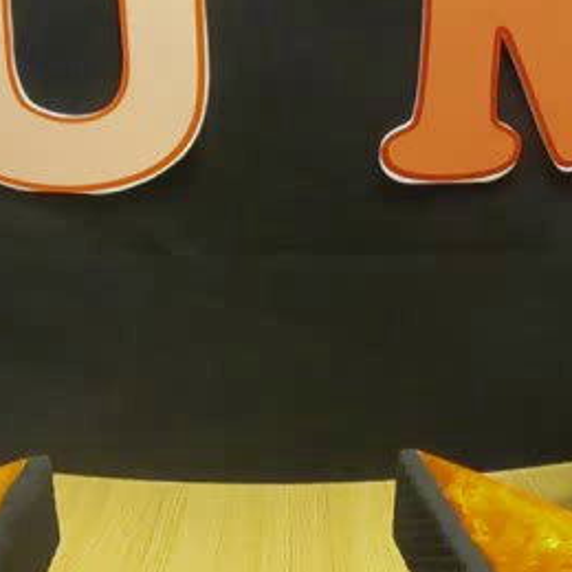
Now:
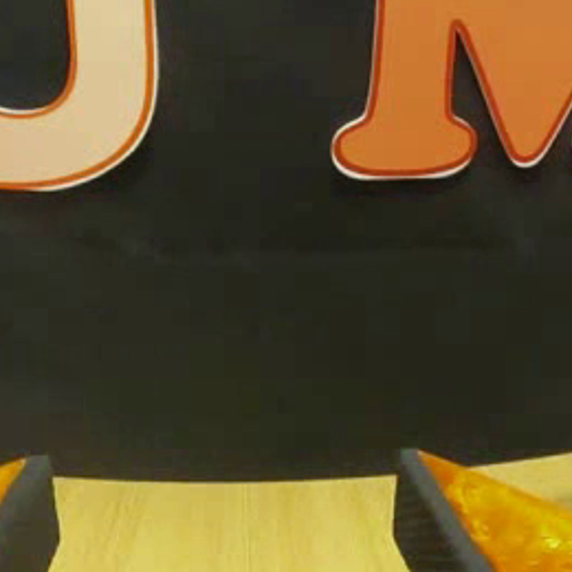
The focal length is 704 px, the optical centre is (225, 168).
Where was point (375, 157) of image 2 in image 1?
[421, 161]
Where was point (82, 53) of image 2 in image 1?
[134, 59]
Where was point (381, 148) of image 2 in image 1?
[428, 153]
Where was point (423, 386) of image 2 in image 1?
[467, 389]
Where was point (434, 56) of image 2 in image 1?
[480, 62]
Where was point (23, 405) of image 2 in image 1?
[68, 407]
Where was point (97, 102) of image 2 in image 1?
[149, 107]
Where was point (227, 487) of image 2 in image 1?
[270, 489]
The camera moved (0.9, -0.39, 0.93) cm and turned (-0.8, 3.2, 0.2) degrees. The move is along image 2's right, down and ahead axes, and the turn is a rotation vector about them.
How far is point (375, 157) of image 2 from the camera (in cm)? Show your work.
Match in image 1: (421, 161)
Lens distortion: small
Without the rotation = (421, 161) rotated by (0.8, -3.2, -0.2) degrees = (379, 151)
Parallax in y = 151 - 157 = -6 px, too small to triangulate
Depth ≈ 56.0 cm
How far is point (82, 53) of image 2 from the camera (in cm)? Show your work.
Match in image 1: (134, 59)
Lens distortion: too large to triangulate
Depth ≈ 53.6 cm
